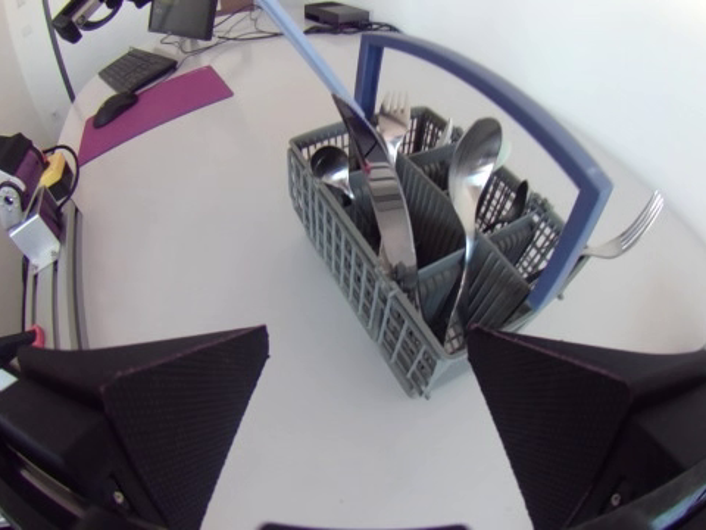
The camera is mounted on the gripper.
Q: The spot at pixel x=300, y=510: more than 4.1 inches from the lens or not?
a: Yes
b: No
A: a: Yes
Q: Is the spot at pixel x=425, y=340 located more distant from the camera compared to the spot at pixel x=505, y=317?
a: No
b: Yes
A: a: No
Q: distance from the spot at pixel x=425, y=340 to the fork at x=624, y=242?
a: 3.3 inches
b: 1.7 inches
c: 6.2 inches
A: c: 6.2 inches
Q: distance camera the fork at x=624, y=242
a: 10.1 inches
b: 6.9 inches
c: 4.7 inches
d: 3.2 inches
A: b: 6.9 inches
Q: In terms of distance from the camera, by what margin does the spot at pixel x=244, y=301 exceed the spot at pixel x=552, y=262?
a: 13.3 inches
b: 6.4 inches
c: 3.1 inches
A: b: 6.4 inches
Q: Which sits further from the lens, the spot at pixel x=574, y=293 or the spot at pixel x=190, y=134?
a: the spot at pixel x=574, y=293
b: the spot at pixel x=190, y=134
A: b: the spot at pixel x=190, y=134
Q: Compute the norm of the vector from the spot at pixel x=300, y=510 to the spot at pixel x=190, y=134.
a: 6.1 inches
b: 21.5 inches
c: 3.2 inches
d: 11.4 inches
A: b: 21.5 inches
